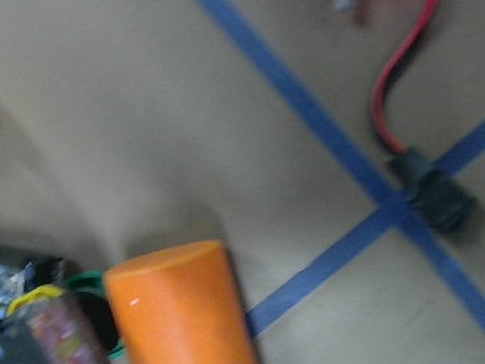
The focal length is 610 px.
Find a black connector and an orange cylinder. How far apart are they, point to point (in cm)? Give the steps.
Black connector: at (443, 203), depth ≈ 24.0 cm
Orange cylinder: at (176, 304), depth ≈ 22.1 cm
Gap across the image ≈ 10.8 cm
Depth gap = 24.0 - 22.1 = 1.9 cm
Total distance = √(gap across the image² + depth gap²) = √(10.8² + 1.9²) = 11.0 cm
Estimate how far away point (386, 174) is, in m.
0.252
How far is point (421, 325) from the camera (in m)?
0.260
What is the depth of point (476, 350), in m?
0.261
